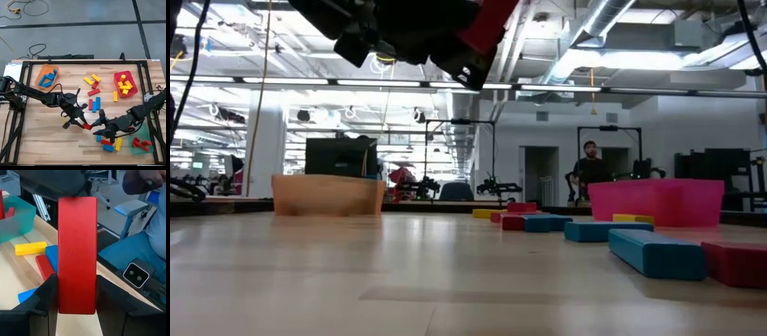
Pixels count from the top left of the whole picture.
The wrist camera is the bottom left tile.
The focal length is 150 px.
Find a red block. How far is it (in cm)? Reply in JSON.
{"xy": [77, 253], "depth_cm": 9.5}
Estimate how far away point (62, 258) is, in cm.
9.6
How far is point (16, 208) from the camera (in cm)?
45.1
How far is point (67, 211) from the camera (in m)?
0.093
